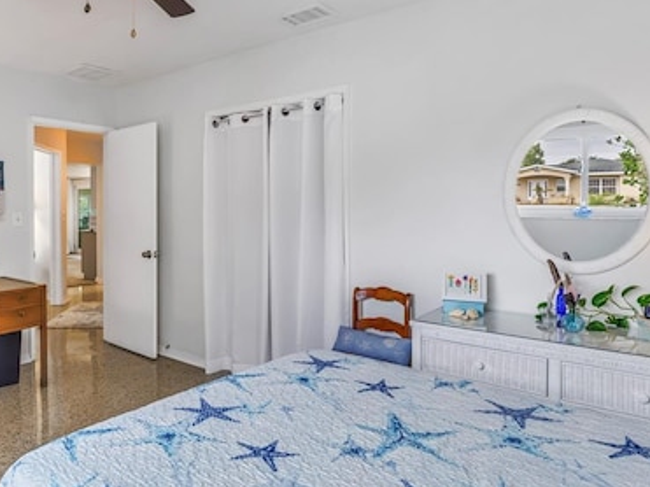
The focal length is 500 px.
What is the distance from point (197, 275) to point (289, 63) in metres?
1.88

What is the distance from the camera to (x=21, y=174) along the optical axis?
3.89 meters

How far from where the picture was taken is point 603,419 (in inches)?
74.1

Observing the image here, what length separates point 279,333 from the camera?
12.2 feet

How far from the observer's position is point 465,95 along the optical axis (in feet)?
9.88

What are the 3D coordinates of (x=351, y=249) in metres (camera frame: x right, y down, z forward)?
(0.15, 0.04, 3.40)

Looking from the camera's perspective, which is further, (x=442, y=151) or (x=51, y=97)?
(x=51, y=97)

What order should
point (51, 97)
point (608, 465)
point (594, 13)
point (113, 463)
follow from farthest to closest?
1. point (51, 97)
2. point (594, 13)
3. point (608, 465)
4. point (113, 463)

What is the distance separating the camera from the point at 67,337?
16.1ft

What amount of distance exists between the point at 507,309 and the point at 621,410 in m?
0.75

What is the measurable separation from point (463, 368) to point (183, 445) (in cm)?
159

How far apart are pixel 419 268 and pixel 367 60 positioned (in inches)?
53.9

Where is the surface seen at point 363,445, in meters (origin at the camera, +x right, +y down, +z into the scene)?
(0.10, 0.61, 1.55)

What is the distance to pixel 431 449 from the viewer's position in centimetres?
155

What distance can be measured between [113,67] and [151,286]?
1.91 meters

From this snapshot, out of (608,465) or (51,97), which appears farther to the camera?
(51,97)

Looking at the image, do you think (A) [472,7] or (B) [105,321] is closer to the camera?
(A) [472,7]

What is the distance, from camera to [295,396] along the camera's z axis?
6.20 ft

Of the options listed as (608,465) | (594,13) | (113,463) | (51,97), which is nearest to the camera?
(113,463)

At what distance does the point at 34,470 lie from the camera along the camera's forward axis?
126 cm

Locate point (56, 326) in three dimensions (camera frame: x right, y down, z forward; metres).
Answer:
(-3.08, 0.96, 5.30)

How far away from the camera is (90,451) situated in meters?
1.36

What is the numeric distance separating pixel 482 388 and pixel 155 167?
322 centimetres
